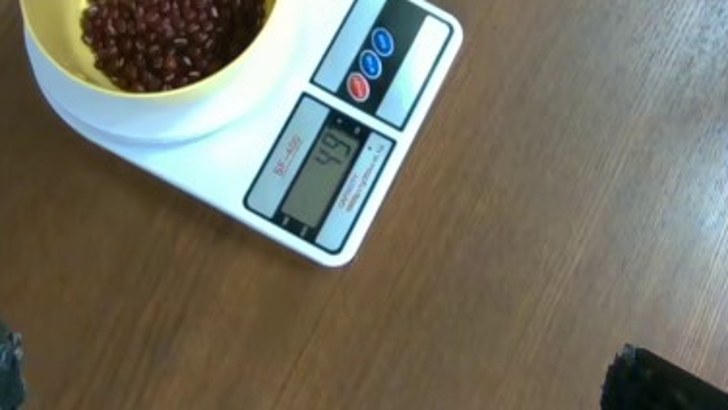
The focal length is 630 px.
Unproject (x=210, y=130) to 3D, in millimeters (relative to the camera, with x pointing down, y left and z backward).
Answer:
(-37, 78, -310)

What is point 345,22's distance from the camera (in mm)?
333

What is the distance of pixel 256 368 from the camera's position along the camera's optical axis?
323 millimetres

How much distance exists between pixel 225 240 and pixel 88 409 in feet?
0.354

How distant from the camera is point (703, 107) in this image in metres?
0.358

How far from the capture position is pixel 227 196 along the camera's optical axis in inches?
12.37

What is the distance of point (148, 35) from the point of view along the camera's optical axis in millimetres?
297

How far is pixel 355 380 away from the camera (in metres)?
0.325

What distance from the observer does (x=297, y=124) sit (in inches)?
12.71

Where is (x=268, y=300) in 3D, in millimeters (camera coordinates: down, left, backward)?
(49, 50, -329)

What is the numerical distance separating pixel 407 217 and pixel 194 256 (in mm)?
115

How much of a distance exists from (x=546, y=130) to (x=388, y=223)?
0.102 meters

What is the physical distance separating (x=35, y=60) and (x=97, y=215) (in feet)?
0.306

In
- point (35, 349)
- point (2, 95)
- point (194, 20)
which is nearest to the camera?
point (194, 20)

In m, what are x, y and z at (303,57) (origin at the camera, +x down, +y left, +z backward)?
(-0.079, 0.033, -0.328)

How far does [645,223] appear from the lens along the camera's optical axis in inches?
13.58

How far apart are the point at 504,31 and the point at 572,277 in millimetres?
141

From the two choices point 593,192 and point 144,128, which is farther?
point 593,192

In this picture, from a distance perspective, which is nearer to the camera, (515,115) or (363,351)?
(363,351)

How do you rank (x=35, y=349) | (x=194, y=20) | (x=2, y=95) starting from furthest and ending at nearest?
(x=2, y=95) → (x=35, y=349) → (x=194, y=20)

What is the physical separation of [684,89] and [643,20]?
0.046m

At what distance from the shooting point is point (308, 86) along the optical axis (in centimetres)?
32.6

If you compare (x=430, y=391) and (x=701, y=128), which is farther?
(x=701, y=128)
